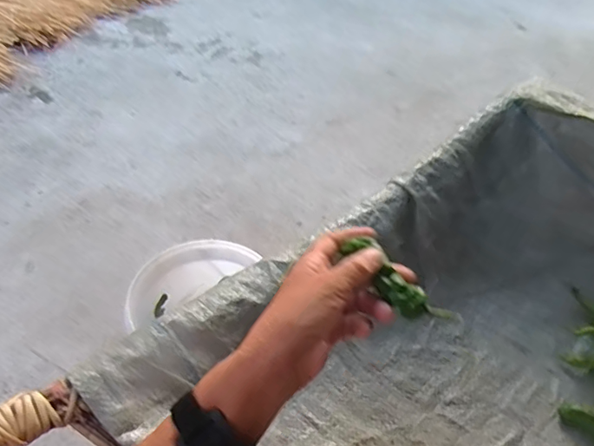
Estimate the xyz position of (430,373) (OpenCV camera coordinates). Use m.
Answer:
(0.138, 0.156, 0.518)

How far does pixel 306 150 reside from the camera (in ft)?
4.996

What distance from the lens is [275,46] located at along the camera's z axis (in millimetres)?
1902

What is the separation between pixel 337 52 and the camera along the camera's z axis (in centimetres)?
190.5

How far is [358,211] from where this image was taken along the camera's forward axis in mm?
551

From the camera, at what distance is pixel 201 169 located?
1375 millimetres

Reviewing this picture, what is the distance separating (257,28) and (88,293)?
4.275 feet

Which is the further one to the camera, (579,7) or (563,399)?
(579,7)

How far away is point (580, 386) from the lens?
517 mm

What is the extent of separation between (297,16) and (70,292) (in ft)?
4.839

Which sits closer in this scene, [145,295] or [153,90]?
[145,295]

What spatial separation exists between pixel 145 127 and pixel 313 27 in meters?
0.871

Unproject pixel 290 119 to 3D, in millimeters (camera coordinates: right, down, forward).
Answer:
(-23, -322, 1596)

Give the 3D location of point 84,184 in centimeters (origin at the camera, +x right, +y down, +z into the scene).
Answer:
(-53.0, -9.6, 124.7)

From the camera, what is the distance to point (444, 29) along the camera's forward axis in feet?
6.874

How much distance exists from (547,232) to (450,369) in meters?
0.220

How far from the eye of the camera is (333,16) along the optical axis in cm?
207.3

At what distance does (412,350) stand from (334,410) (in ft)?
0.376

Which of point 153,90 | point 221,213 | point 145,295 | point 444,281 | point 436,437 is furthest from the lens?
point 153,90

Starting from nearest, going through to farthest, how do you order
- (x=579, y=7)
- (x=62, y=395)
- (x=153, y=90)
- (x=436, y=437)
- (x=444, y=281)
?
(x=62, y=395)
(x=436, y=437)
(x=444, y=281)
(x=153, y=90)
(x=579, y=7)

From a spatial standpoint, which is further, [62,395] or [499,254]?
[499,254]

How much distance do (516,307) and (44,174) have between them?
1.162 metres

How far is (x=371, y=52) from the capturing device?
194.5 centimetres
